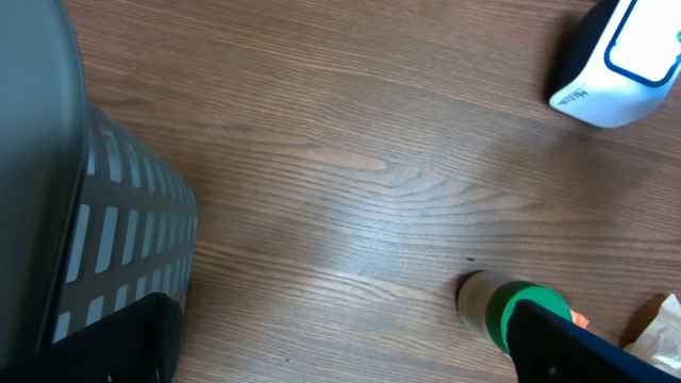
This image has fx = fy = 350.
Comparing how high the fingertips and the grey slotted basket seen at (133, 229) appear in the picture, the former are lower.
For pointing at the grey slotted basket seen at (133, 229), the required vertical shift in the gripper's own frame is down.
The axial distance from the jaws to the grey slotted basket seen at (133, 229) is 7.8 cm.
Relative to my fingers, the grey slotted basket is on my left.
